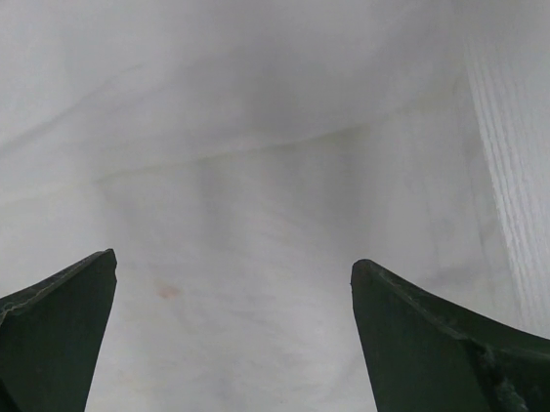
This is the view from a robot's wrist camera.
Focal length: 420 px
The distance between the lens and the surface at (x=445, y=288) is 0.216 meters.
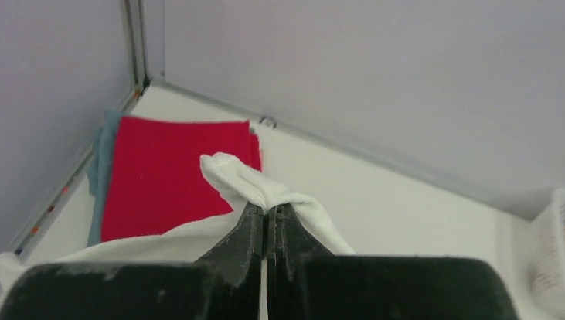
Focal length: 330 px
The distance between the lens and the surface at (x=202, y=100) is 0.723 meters.
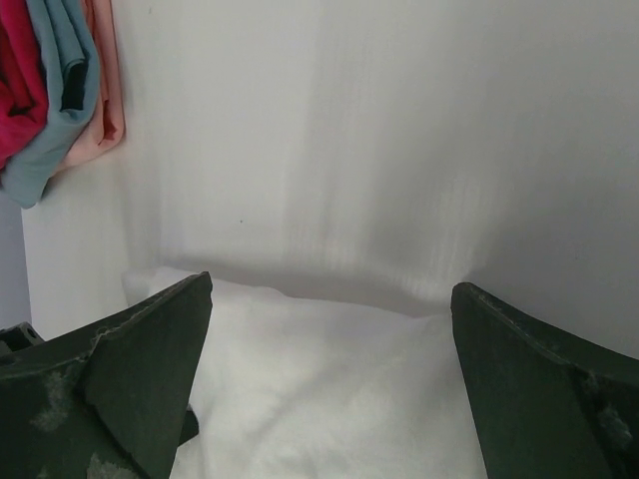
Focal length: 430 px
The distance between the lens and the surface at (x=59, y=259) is 0.456 meters.
